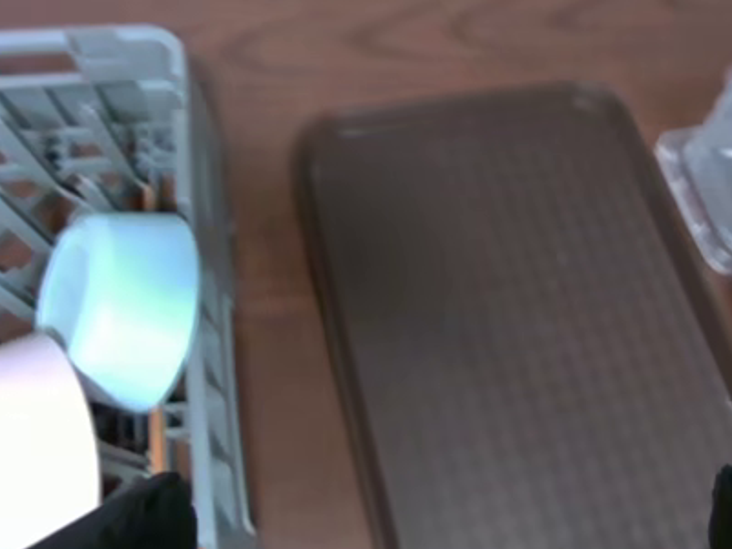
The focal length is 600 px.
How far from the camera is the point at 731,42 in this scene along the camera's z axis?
563mm

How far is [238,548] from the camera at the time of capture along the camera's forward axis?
329 millimetres

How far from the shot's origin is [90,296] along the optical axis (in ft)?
1.027

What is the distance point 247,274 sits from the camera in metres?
0.453

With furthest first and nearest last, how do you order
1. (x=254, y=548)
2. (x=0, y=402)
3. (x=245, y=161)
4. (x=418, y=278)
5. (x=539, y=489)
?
(x=245, y=161)
(x=418, y=278)
(x=539, y=489)
(x=254, y=548)
(x=0, y=402)

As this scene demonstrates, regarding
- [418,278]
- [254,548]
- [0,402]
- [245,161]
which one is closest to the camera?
[0,402]

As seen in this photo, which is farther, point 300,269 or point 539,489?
point 300,269

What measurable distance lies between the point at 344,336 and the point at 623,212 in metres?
0.256

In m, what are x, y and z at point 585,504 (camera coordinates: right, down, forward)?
(0.152, 0.160, 0.390)

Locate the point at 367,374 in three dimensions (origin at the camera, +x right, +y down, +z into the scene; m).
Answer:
(0.002, 0.071, 0.423)

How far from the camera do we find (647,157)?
19.49 inches

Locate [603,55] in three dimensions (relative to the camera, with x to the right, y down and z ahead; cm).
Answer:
(22.7, -21.0, 54.8)

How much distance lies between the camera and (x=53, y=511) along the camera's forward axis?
11.74 inches

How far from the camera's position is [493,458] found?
0.401 meters

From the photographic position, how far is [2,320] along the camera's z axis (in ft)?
1.400

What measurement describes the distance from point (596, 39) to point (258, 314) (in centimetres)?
41.2

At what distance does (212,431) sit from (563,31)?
1.568 feet

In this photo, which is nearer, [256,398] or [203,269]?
[203,269]

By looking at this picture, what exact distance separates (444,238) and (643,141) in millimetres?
206

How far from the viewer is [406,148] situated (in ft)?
1.635

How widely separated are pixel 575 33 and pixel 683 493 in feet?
1.392

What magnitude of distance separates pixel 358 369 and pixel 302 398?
1.72 inches

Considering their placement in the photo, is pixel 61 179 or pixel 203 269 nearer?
pixel 203 269
